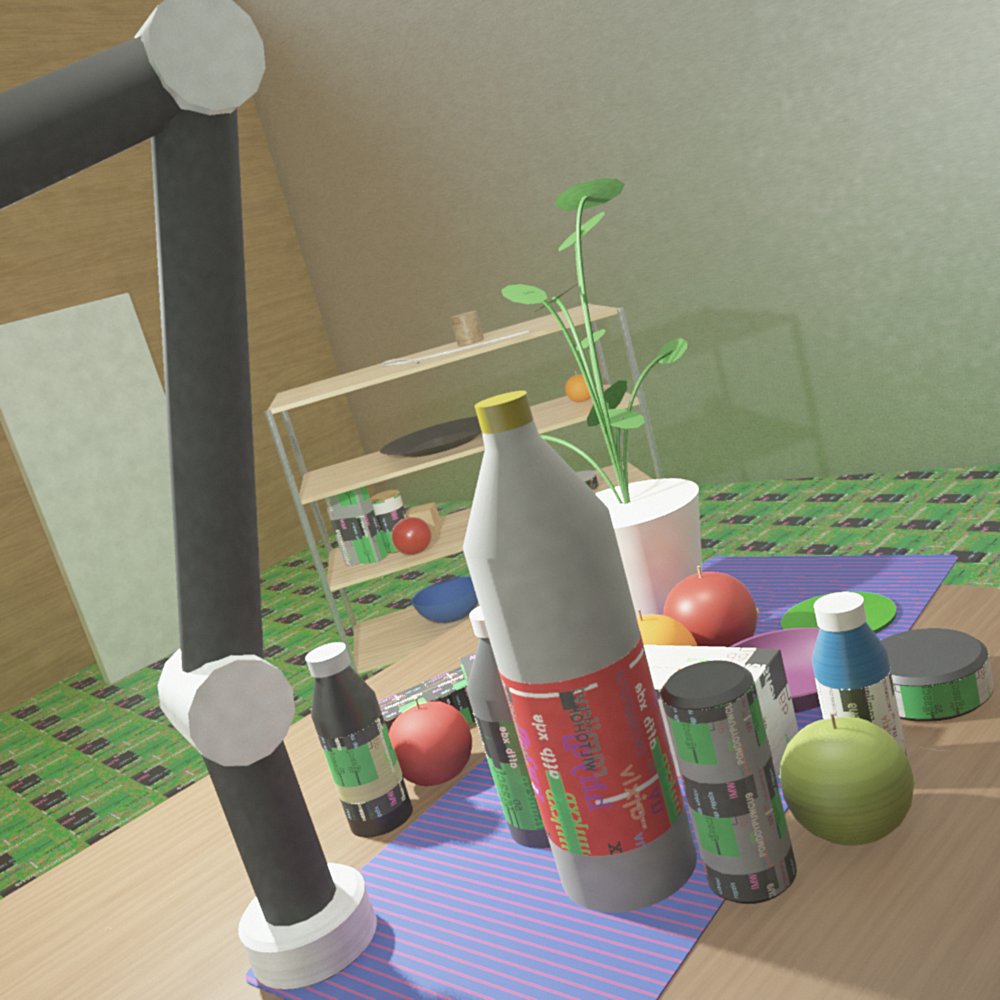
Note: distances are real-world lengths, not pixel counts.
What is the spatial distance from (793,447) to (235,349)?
11.137 feet

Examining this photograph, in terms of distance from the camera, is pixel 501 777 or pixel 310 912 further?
pixel 501 777

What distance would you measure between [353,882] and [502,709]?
0.145 metres

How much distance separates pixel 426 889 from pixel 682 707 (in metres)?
0.246

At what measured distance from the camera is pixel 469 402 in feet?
15.018

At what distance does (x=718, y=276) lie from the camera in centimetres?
368.2

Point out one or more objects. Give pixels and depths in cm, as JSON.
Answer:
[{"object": "bottle", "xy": [356, 745], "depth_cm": 75.5}]

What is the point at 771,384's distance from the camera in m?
3.713

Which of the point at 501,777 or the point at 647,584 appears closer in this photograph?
the point at 501,777

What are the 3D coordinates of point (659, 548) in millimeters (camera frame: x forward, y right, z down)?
(931, 144, 44)

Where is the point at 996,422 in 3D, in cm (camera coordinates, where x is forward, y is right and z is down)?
(331.0, 159.7, -24.9)

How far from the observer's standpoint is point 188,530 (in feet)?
1.926

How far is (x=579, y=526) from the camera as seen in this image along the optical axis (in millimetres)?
564

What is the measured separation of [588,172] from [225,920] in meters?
3.500

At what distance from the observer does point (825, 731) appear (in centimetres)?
61.5

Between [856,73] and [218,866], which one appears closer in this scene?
[218,866]

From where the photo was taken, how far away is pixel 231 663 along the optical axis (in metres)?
0.585

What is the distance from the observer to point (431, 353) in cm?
216.7
